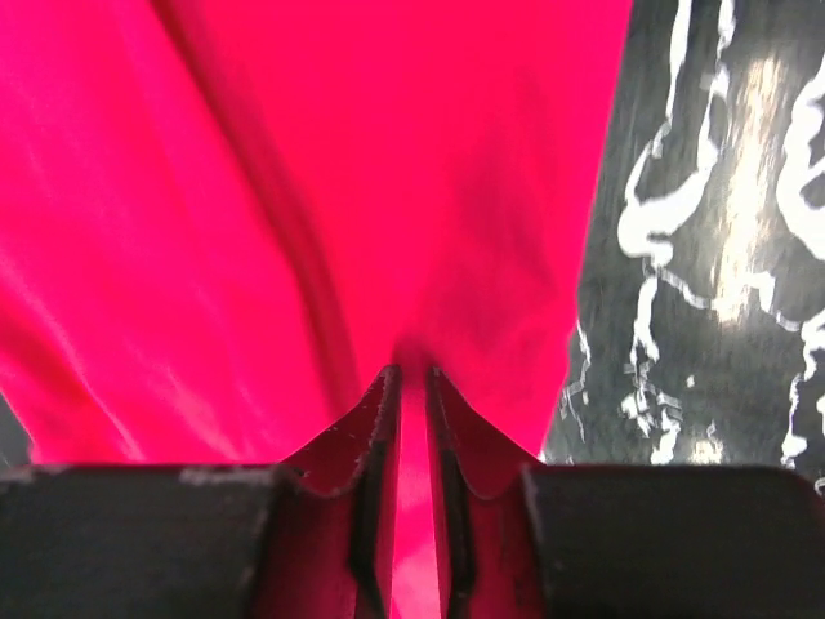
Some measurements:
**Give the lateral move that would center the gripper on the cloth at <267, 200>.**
3.9 centimeters left

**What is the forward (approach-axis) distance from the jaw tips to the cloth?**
3.0 centimeters

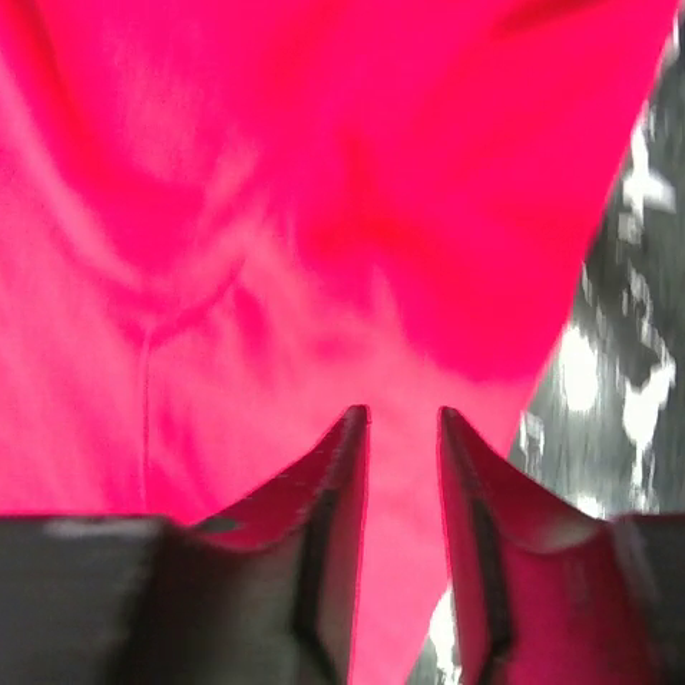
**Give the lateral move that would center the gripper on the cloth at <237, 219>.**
4.8 centimeters left

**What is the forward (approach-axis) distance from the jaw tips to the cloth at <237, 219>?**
5.3 centimeters

